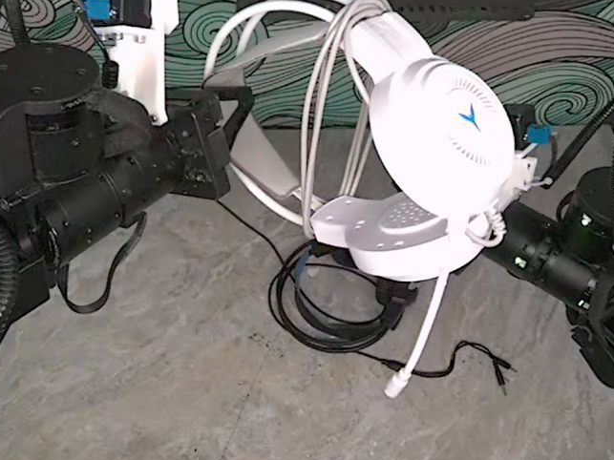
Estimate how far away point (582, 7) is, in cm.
110.2
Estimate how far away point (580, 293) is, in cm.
55.9
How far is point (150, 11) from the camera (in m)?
0.441
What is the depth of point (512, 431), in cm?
89.8
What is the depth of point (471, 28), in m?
1.136
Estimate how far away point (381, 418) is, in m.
0.911
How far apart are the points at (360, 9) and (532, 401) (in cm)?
70.0
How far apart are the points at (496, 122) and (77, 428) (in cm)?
71.2
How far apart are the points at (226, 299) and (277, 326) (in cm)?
8.9
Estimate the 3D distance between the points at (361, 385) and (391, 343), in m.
0.074
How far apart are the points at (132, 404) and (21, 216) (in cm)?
62.9
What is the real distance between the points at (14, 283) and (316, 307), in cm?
69.7
